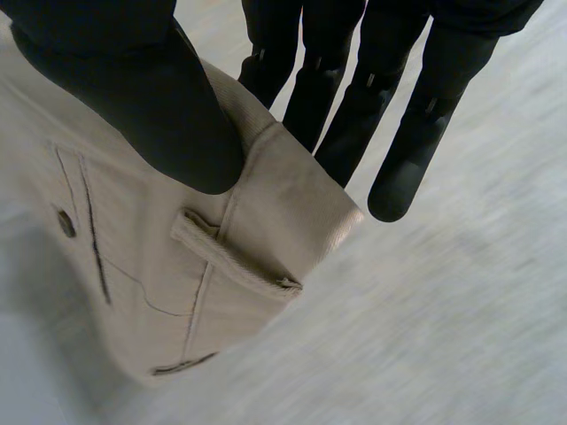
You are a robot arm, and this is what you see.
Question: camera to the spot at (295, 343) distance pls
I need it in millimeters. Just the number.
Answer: 477

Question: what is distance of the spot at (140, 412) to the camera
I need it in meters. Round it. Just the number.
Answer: 0.46

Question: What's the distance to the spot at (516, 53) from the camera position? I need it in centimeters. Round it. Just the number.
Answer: 62

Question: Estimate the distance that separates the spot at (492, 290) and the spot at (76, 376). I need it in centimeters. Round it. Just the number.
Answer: 59

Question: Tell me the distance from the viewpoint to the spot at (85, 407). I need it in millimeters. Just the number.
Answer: 462

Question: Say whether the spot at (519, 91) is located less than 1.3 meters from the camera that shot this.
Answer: yes

